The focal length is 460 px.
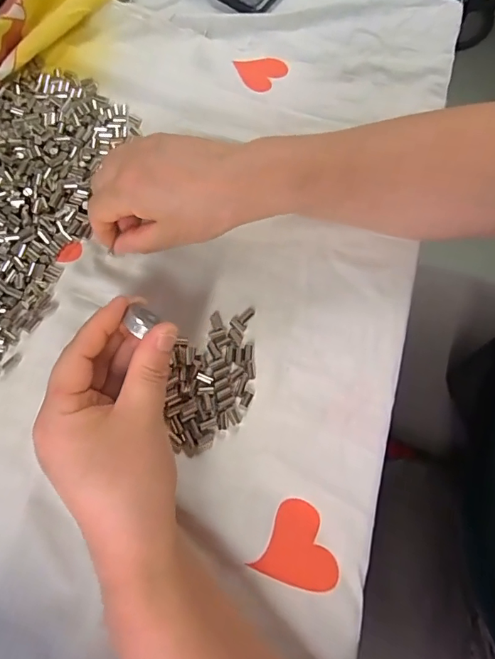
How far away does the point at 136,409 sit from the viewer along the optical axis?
0.233 meters

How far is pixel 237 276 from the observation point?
1.066 ft

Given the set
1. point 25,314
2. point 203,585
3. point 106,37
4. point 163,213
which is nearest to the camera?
point 203,585

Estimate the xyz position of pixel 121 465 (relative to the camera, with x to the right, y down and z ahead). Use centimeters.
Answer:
(-6.2, 6.0, 22.5)

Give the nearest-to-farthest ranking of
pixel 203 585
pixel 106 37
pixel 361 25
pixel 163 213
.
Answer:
pixel 203 585
pixel 163 213
pixel 106 37
pixel 361 25

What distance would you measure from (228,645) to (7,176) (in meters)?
0.302

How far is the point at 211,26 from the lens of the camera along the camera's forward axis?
0.371m

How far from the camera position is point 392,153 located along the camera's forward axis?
290mm

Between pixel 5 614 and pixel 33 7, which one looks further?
pixel 33 7

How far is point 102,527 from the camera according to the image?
22.3cm

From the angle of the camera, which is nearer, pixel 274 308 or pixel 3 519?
pixel 3 519

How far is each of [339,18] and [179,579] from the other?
1.469ft

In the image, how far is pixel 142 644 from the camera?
21.6cm

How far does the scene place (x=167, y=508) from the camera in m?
0.235

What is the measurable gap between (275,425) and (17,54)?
1.122 feet

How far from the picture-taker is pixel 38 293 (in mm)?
298

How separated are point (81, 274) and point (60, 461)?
0.442 ft

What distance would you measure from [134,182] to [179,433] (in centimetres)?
15.4

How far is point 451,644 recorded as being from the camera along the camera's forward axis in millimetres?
421

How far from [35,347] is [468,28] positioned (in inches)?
68.41

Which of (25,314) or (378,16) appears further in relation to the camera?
(378,16)

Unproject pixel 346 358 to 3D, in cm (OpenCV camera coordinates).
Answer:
(6.0, 1.3, 32.1)

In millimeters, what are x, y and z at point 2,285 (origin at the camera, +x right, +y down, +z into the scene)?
(-166, -32, 287)
